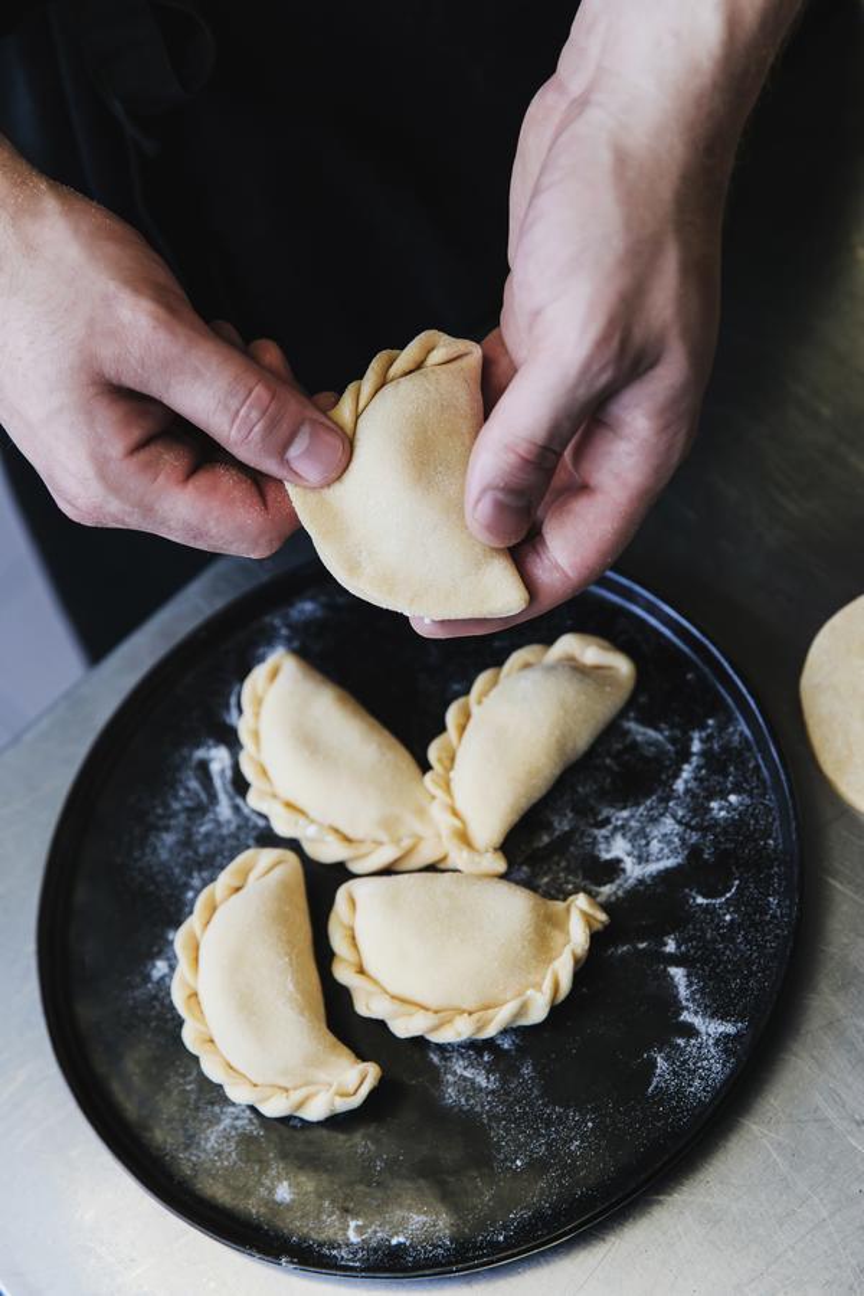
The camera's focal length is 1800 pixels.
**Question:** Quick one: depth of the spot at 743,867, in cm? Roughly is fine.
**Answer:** ~63 cm.

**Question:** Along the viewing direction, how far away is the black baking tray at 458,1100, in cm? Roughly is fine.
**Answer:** ~61 cm.

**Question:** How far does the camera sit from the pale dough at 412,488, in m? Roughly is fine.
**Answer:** ~0.61 m.

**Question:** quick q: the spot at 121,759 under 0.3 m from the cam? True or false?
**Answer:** False.

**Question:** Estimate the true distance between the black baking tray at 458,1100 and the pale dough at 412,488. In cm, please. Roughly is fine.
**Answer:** ~21 cm.

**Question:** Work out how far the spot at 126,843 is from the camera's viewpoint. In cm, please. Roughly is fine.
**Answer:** ~69 cm.

